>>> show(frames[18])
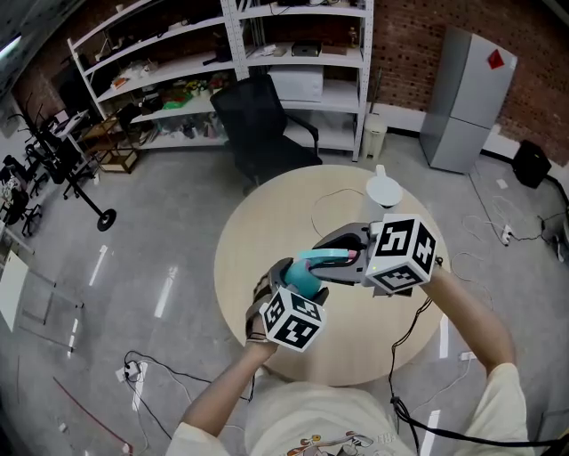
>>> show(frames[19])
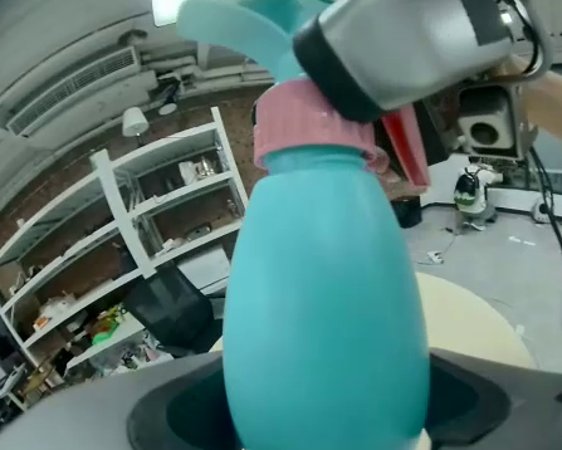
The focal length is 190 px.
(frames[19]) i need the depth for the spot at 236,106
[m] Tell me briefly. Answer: That's 2.22 metres.
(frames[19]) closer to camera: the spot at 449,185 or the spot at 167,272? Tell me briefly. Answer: The spot at 167,272 is closer.
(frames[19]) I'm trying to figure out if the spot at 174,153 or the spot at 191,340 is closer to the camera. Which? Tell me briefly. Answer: It looks like the spot at 191,340 is nearer.
